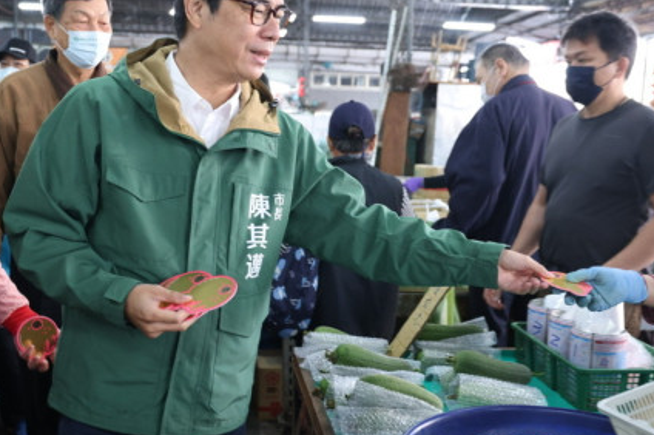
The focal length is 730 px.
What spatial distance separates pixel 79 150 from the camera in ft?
4.96

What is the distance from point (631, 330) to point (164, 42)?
58.1 inches

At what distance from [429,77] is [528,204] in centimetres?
741

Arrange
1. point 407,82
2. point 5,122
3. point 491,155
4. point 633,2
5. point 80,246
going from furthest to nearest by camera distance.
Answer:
1. point 633,2
2. point 407,82
3. point 491,155
4. point 5,122
5. point 80,246

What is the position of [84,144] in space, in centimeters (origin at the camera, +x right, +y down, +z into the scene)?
(-51, -15, 151)

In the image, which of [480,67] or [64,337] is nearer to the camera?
[64,337]

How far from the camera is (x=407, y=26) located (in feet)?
49.8

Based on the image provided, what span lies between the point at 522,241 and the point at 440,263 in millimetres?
1406

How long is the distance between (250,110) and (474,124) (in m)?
2.49

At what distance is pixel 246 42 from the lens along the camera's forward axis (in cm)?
157

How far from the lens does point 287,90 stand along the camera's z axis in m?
21.2

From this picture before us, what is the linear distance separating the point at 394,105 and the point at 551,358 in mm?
7215

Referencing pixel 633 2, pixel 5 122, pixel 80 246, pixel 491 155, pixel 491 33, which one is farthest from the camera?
pixel 491 33

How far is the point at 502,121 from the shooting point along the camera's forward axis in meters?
3.84

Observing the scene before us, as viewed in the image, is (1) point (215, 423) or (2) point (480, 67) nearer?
(1) point (215, 423)

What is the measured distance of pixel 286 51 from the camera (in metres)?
23.7

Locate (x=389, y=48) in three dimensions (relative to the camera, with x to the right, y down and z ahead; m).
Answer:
(0.86, -2.35, 10.16)

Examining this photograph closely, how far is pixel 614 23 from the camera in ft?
8.99

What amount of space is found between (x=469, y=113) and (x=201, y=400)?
8053 mm

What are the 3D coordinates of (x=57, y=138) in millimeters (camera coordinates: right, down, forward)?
(-569, -168, 1515)

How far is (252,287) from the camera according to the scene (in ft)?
5.33

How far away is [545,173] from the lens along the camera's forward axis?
9.84 ft

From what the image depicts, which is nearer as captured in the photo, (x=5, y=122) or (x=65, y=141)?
(x=65, y=141)
